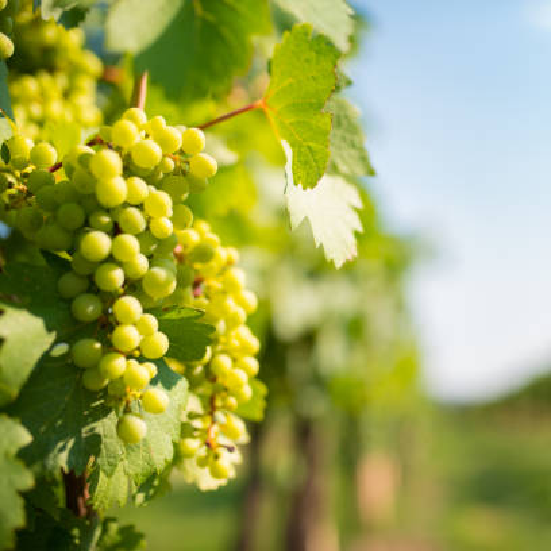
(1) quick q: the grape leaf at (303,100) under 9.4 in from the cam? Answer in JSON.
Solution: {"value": false}
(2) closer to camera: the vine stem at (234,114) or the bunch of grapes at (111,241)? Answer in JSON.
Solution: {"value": "bunch of grapes"}
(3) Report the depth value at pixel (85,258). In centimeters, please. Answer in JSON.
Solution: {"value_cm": 31.1}
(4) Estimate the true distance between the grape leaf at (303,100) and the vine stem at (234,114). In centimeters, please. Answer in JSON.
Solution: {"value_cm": 4.3}
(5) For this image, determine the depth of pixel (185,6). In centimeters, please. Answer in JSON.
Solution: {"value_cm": 38.4}
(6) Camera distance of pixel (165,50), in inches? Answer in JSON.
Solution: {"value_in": 15.1}
